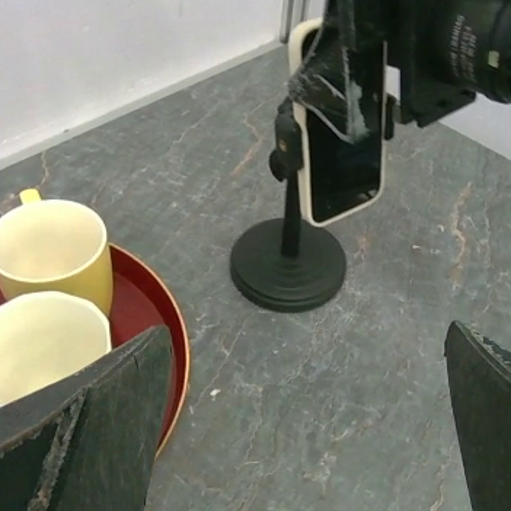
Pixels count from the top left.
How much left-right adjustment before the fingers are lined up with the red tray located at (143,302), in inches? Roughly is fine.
6 in left.

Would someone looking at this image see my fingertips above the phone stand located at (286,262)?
No.

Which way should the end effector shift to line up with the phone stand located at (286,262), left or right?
Left.

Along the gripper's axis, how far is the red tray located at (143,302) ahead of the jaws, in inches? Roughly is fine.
9 in.

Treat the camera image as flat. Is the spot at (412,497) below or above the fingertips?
Below.

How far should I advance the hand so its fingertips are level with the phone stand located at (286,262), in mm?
266 mm.

